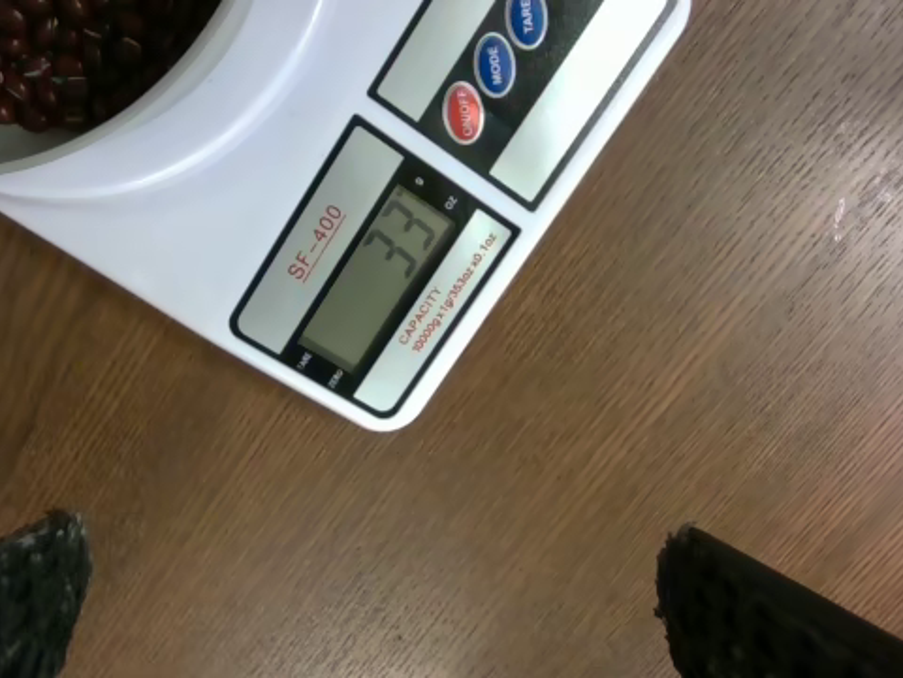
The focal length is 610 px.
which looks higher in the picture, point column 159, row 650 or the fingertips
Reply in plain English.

In the picture, the fingertips appear higher than point column 159, row 650.

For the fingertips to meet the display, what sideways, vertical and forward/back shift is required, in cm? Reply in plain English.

0.3 centimetres right, 1.9 centimetres up and 9.3 centimetres forward.

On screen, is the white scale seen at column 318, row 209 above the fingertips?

Yes.

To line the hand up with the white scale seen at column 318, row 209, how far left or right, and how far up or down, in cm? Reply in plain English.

Roughly 1.7 centimetres left and 3.1 centimetres up.

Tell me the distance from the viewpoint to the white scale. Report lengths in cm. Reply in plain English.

That's 16.6 centimetres.

